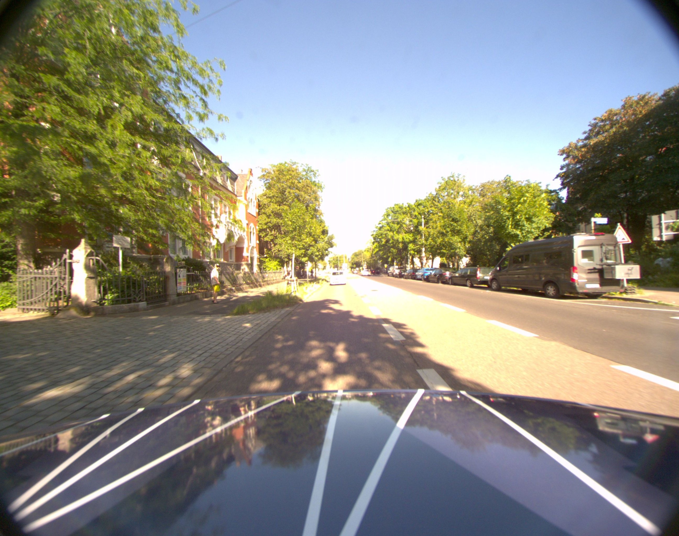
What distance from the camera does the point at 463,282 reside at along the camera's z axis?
20.5 metres

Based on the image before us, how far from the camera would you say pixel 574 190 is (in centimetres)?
2758

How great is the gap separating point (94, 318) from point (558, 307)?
1519cm

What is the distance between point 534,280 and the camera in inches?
445

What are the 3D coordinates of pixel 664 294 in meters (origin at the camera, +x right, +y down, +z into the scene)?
(12.77, 0.93, 9.39)

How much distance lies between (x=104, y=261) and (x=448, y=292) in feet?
55.8

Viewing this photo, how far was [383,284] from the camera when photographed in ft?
68.2

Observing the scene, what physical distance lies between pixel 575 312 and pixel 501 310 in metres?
1.98

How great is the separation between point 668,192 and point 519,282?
1224 inches

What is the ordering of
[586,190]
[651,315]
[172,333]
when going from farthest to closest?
[586,190] > [651,315] > [172,333]

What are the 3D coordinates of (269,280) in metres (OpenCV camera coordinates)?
(-6.92, 0.95, 23.26)

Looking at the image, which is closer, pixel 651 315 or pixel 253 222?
pixel 651 315

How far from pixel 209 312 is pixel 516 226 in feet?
62.0

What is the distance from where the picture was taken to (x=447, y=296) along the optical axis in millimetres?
11688

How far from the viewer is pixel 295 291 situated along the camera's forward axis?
1282 cm

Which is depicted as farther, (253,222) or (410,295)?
(253,222)

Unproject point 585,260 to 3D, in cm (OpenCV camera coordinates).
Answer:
(987, -40, 961)

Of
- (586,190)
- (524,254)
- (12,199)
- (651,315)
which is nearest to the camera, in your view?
(651,315)

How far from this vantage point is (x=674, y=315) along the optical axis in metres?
6.57

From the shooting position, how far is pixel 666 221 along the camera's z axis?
11.4 metres

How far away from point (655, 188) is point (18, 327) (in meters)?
47.9

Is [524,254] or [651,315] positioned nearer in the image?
[651,315]

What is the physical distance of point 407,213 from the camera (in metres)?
43.8
